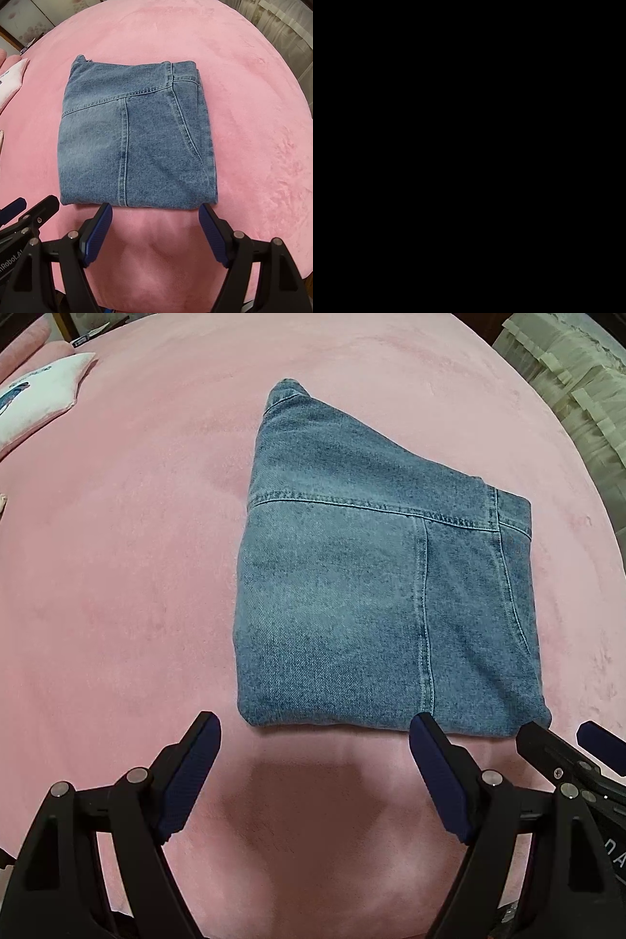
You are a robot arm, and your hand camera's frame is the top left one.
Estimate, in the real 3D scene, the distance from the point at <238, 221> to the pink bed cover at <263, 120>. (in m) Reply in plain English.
Straight-line distance, the point at <238, 221> to the pink bed cover at <263, 120>: 0.186 metres.
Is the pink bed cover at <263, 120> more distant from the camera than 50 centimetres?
no
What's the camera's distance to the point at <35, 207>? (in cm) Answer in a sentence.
In this image, the depth of the point at <35, 207> is roughly 9.1 centimetres.
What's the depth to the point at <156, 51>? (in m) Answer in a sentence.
From where the picture was taken, the point at <156, 51> is about 0.292 metres away.
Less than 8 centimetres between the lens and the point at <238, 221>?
no
